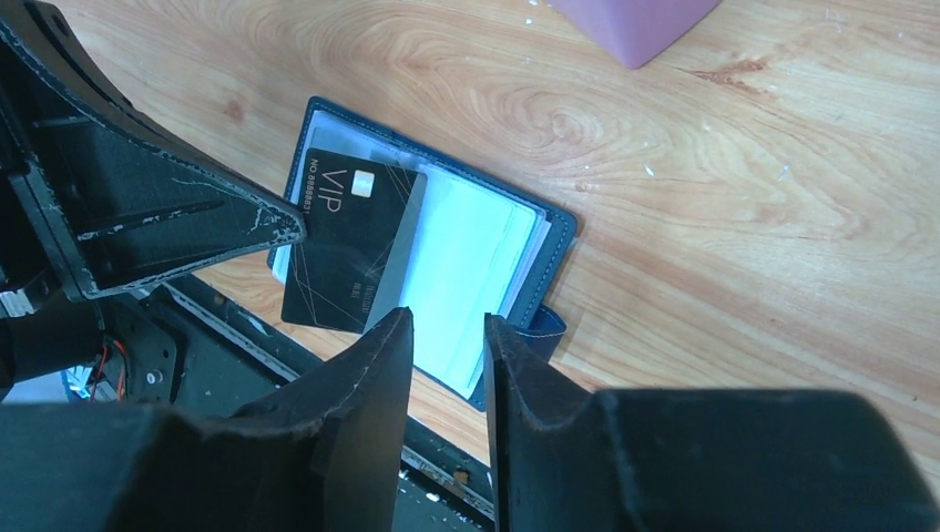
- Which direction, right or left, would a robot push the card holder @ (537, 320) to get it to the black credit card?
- Left
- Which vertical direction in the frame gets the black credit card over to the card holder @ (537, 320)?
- Down
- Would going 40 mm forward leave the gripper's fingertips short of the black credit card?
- Yep
